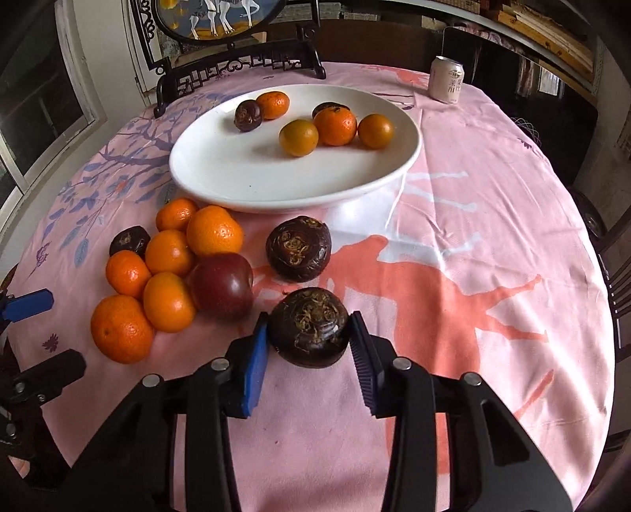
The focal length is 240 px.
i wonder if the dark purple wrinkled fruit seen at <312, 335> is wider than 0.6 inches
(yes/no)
Yes
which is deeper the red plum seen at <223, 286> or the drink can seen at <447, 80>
The drink can
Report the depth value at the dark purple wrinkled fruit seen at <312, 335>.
0.100 meters
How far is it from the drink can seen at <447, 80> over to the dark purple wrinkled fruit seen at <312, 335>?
0.461 meters
